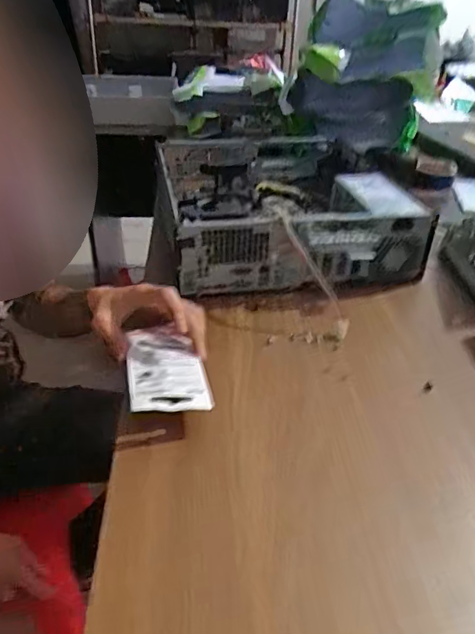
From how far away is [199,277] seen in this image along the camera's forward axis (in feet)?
2.02

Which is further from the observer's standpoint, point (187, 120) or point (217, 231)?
point (187, 120)

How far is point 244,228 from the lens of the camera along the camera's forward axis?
1.957ft

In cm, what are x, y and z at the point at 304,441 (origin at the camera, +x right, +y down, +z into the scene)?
(6.1, 11.2, 44.9)

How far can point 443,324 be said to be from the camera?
24.43 inches

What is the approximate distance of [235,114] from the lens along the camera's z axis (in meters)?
1.19

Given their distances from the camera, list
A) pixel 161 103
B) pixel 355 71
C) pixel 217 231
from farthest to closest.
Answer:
pixel 161 103 → pixel 355 71 → pixel 217 231

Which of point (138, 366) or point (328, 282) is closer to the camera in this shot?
point (138, 366)

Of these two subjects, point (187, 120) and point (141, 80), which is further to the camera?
point (141, 80)

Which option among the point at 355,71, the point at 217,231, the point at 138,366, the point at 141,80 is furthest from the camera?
the point at 141,80

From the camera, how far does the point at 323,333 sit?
0.57 meters

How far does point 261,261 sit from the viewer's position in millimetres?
623

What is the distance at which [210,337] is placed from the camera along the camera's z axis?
21.59 inches

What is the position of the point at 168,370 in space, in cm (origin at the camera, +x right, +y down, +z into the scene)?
(-6.6, 5.1, 47.8)

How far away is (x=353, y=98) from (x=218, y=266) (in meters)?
0.56

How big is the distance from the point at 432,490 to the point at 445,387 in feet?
0.41

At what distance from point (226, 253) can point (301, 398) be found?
0.21 meters

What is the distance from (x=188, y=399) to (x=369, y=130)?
0.78 meters

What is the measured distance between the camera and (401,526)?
398 millimetres

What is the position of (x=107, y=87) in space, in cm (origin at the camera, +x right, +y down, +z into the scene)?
(-39.0, -68.9, 149.8)

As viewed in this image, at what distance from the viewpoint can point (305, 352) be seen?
0.55m

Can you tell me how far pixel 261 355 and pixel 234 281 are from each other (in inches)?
5.22

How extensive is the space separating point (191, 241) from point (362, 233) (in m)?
0.21
